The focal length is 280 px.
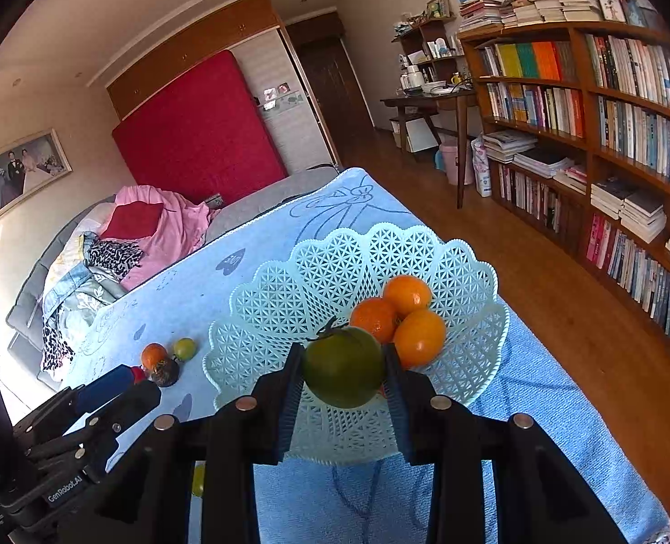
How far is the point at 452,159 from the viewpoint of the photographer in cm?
187.3

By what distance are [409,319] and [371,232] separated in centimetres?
10.7

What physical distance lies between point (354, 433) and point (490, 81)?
173.5cm

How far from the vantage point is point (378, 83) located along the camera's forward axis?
3430 mm

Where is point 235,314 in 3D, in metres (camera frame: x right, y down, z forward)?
(-0.086, 0.036, 0.227)

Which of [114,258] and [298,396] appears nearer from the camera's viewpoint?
[298,396]

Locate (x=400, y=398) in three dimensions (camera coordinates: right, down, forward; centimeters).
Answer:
(2.1, 4.1, 8.2)

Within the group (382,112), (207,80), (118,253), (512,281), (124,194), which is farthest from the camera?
(382,112)

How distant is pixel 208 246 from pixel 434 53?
2.04m

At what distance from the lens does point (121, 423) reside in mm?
102

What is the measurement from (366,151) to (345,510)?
154.06 inches

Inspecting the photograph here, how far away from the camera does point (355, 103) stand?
467.1 cm

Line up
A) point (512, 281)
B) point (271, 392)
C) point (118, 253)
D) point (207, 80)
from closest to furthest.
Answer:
1. point (271, 392)
2. point (512, 281)
3. point (118, 253)
4. point (207, 80)

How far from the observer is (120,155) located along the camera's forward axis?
8.062 ft

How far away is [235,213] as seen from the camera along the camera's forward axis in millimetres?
1975

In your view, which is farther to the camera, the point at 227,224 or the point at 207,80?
the point at 207,80

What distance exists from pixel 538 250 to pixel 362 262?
131.5 centimetres

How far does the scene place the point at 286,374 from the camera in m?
0.10

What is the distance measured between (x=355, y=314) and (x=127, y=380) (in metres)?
0.19

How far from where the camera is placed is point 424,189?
81.13 inches

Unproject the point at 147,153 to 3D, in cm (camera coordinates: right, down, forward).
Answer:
(-225.9, -144.3, 256.2)

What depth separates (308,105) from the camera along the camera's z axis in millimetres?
2928

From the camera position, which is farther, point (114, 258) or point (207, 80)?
point (207, 80)
